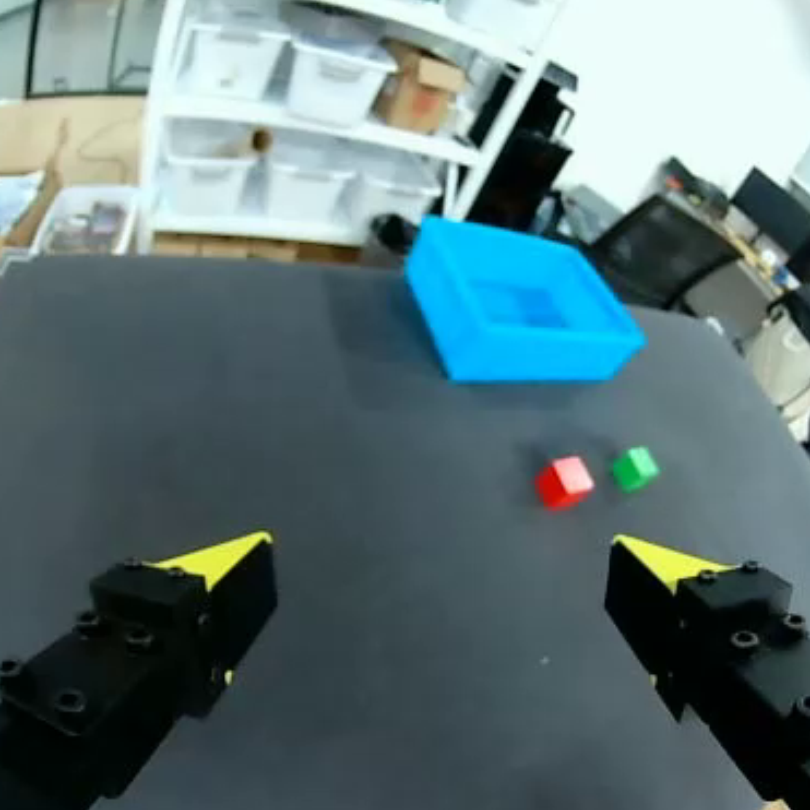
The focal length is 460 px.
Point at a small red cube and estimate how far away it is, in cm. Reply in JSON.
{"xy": [564, 481], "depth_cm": 34.6}
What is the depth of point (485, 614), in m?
0.27
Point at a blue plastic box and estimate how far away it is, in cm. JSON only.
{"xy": [516, 306], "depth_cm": 54.4}
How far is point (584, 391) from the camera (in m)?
0.49
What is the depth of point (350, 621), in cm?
23.3
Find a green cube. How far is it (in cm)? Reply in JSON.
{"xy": [632, 470], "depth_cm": 40.2}
